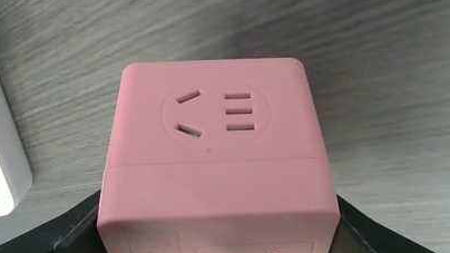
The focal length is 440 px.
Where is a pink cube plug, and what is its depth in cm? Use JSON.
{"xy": [218, 173], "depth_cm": 10.8}
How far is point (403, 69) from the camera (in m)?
0.144
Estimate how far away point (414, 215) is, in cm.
16.9
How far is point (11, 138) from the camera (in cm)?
26.8
